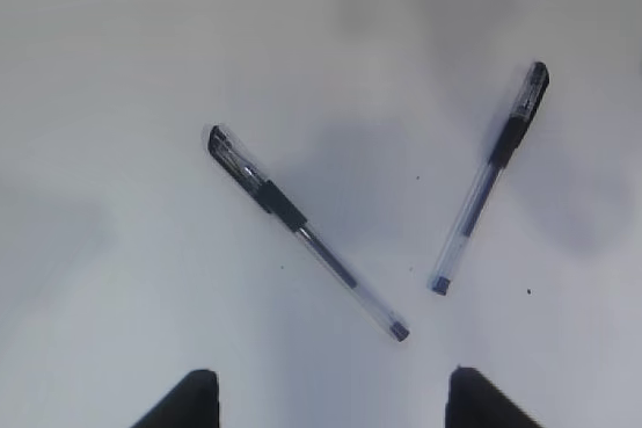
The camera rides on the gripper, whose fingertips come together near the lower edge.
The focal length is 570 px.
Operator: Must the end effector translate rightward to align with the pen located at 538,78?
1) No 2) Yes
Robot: 2
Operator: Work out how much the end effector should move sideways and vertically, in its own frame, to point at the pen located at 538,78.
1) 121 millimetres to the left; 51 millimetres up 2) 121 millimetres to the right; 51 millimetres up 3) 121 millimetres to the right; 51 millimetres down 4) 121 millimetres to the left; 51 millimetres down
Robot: 2
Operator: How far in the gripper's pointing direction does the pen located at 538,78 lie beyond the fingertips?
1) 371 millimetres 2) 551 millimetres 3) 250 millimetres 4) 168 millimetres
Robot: 3
